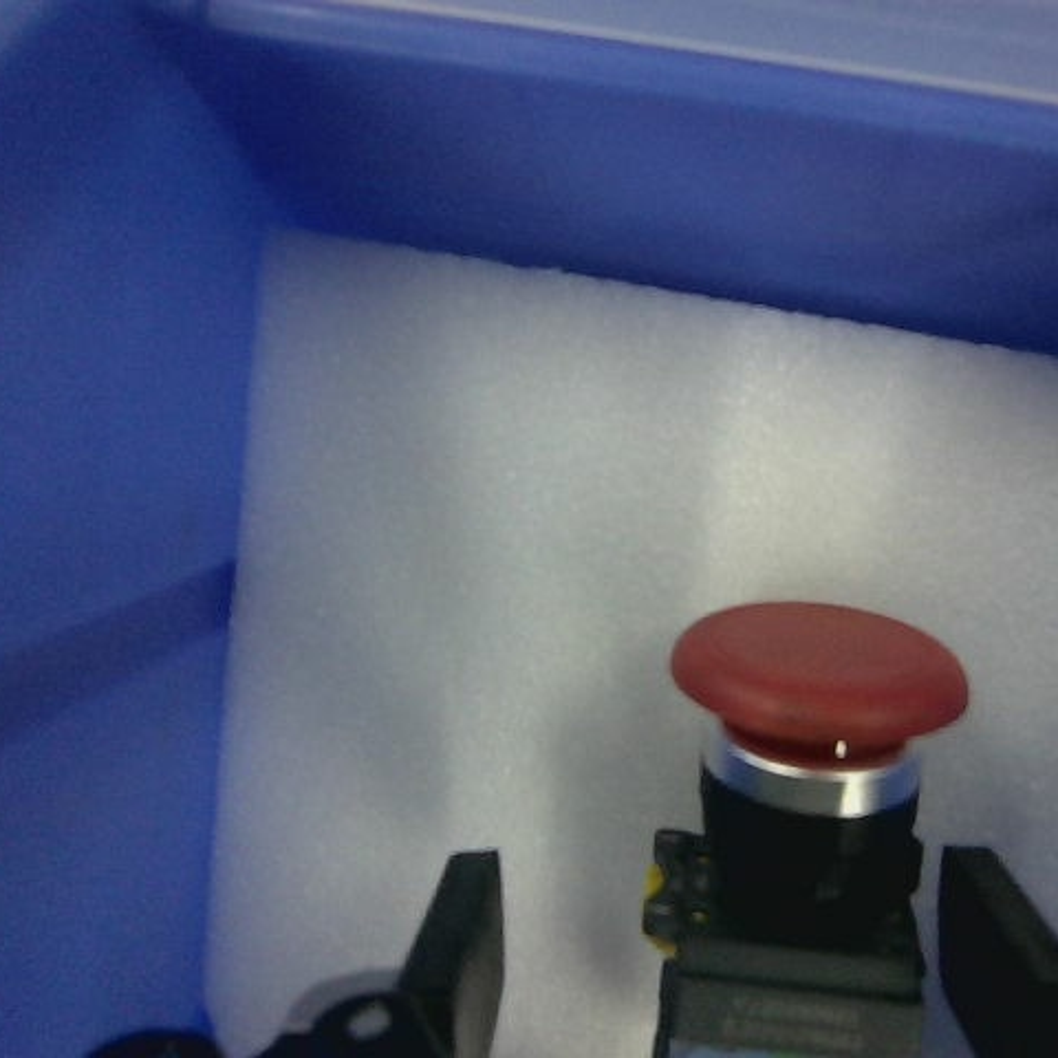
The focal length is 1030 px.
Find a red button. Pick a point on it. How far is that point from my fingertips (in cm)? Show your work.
Where the fingertips would meet: pixel (719, 898), depth: about 16.0 cm
Red button: pixel (812, 684), depth: about 13.1 cm
Forward = object depth - fingertip depth = 13.1 - 16.0 = -2.9 cm
Right of the fingertips: about 1.0 cm
Down from the fingertips: about -3.8 cm
Total distance = sqrt(forward^2 + right^2 + down^2) = sqrt((-2.9)^2 + 1.0^2 + (-3.8)^2) = 4.9 cm
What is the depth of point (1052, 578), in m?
0.153
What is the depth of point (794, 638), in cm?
14.4
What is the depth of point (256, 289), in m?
0.152
